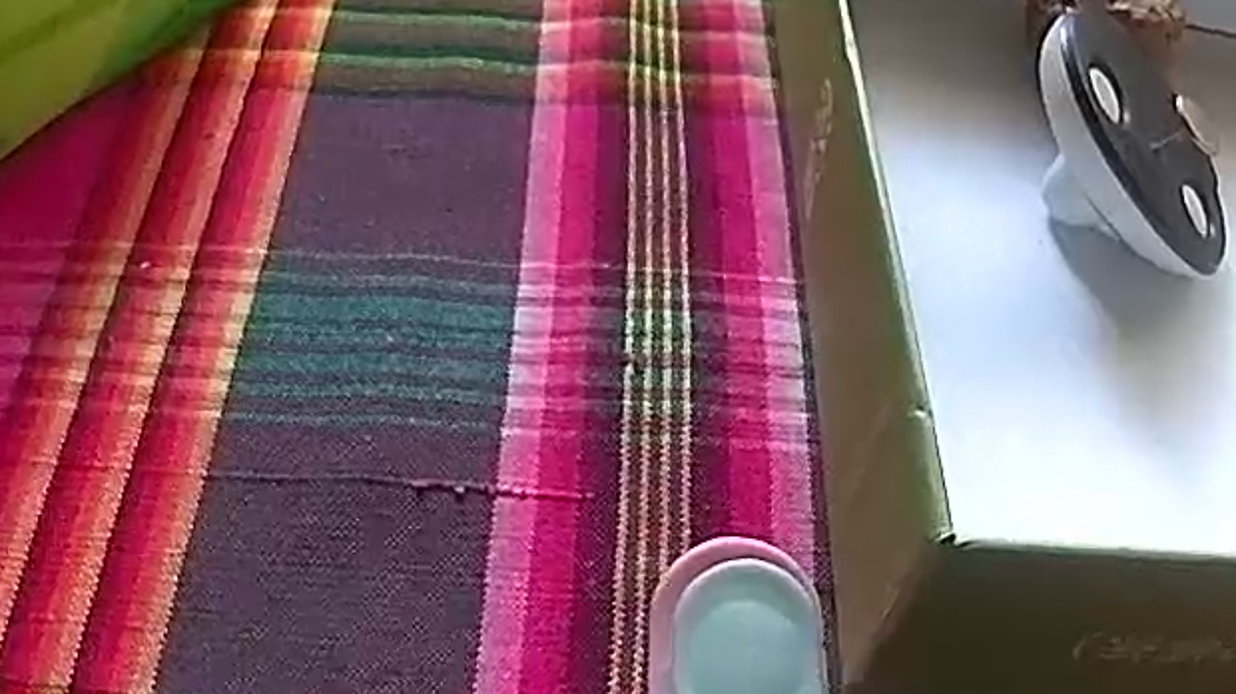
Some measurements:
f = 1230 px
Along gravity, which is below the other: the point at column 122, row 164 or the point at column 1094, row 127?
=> The point at column 122, row 164.
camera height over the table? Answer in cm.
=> Around 12.7 centimeters.
